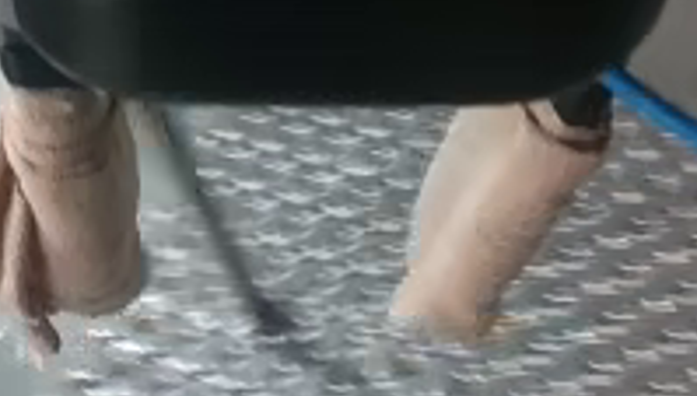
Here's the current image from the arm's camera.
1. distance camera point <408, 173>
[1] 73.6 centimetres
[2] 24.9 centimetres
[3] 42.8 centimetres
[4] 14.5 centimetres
[3]
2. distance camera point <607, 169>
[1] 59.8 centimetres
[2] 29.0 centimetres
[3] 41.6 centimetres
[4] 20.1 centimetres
[3]
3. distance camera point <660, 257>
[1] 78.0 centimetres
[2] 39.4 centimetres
[2]
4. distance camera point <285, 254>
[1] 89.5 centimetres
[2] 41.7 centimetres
[2]
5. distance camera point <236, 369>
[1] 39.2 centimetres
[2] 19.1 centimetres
[1]
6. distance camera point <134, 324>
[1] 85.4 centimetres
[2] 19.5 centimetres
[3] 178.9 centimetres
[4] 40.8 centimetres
[4]
